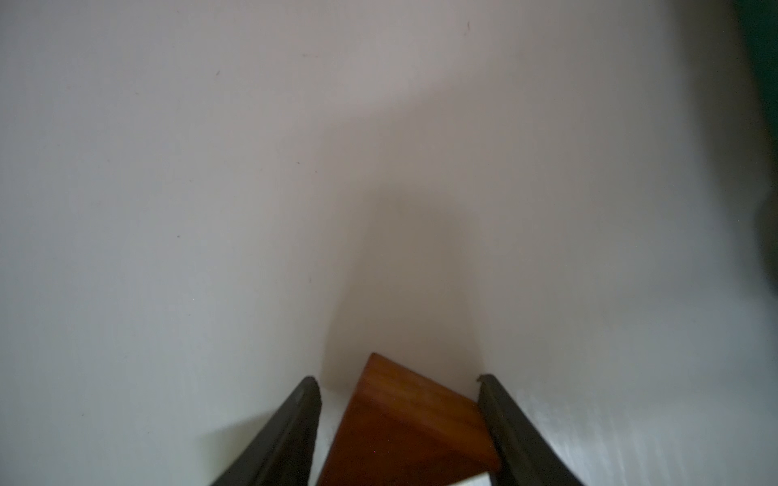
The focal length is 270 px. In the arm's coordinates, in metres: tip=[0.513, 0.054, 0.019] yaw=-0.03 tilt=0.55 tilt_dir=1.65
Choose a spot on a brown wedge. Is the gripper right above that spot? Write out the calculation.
Brown wedge: at (403, 421)
Going straight down, the gripper lands at: (396, 393)
Error right in the image ~ 0.004 m
Error up in the image ~ 0.001 m
Image right, in the arm's axes = (cos(yaw), sin(yaw)) = (cos(-0.03), sin(-0.03)) = (1.000, -0.030)
Image up, in the arm's axes = (-sin(yaw), cos(yaw)) = (0.030, 1.000)
Move = error right * image right + error up * image up = 0.004 * (1.000, -0.030) + 0.001 * (0.030, 1.000) = (0.004, 0.001) m
Target = tip + move = (0.513, 0.054) + (0.004, 0.001) = (0.517, 0.055) m
Distance to move = sqrt(0.004**2 + 0.001**2) = 0.004 m
Lined up (within 0.02 m)? 0.004 < 0.02, so yes
